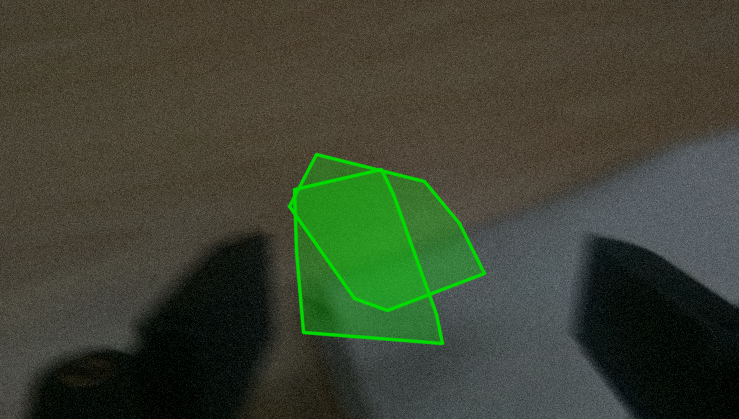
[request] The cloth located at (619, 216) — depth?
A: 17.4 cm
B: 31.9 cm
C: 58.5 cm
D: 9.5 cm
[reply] A
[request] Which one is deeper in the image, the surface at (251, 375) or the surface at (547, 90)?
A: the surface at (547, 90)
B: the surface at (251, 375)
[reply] A
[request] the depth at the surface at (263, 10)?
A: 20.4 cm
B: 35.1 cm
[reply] A
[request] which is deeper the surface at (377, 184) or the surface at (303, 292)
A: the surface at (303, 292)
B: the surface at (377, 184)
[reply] B
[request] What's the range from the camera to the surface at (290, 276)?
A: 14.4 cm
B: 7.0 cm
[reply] A
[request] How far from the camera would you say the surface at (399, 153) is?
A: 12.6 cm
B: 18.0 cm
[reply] B
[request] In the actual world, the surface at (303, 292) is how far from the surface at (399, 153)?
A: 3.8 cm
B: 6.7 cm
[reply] B
